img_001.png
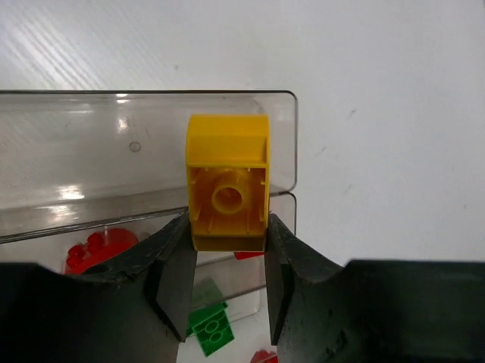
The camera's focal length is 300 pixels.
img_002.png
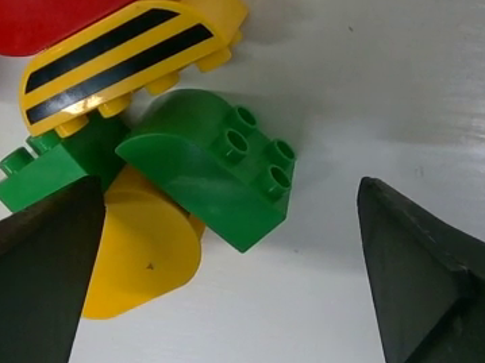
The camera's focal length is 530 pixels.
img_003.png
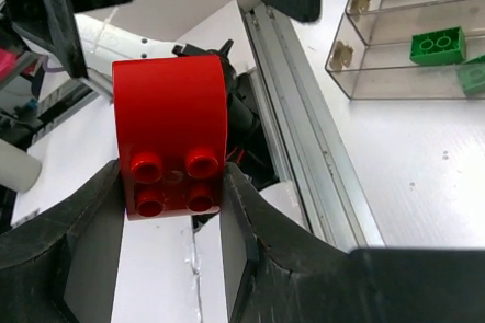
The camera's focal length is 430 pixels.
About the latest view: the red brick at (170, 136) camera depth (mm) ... 123
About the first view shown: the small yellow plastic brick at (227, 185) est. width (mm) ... 32
